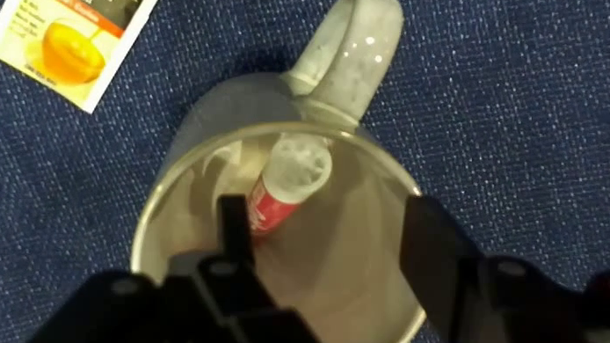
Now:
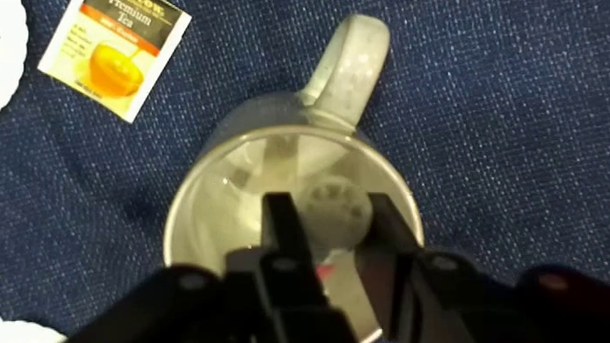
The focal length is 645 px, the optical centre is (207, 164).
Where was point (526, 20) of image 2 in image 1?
[535, 28]
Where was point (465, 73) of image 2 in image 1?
[463, 84]
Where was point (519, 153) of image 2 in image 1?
[516, 173]
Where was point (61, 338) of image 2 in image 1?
out of view
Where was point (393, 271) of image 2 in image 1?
on the gripper
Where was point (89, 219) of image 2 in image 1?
[38, 232]
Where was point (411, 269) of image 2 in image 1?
on the gripper
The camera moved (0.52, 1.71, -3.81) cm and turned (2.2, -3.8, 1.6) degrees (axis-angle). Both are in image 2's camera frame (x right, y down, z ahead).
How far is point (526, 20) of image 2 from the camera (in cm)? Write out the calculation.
In image 1: (535, 28)
Lens distortion: small
Corrected for the turn = (535, 28) rotated by (-2.2, 3.8, -1.6) degrees = (584, 39)
Shift in x = 584 - 526 = 58 px
Pixels from centre = 584 - 207 = 377 px
Depth = (focal length × move right - pixels from centre × move ahead) / shift = (645 × 0.52 - 377 × (-3.81)) / 58 = (335.4 - (-1436.37)) / 58 = 1771.77 / 58 = 30.5 cm
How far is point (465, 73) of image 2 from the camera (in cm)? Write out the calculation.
In image 1: (463, 84)
Lens distortion: small
Corrected for the turn = (463, 84) rotated by (-2.2, 3.8, -1.6) degrees = (511, 99)
Shift in x = 511 - 465 = 46 px
Pixels from centre = 511 - 207 = 304 px
Depth = (focal length × move right - pixels from centre × move ahead) / shift = (645 × 0.52 - 304 × (-3.81)) / 46 = (335.4 - (-1158.24)) / 46 = 1493.64 / 46 = 32.5 cm
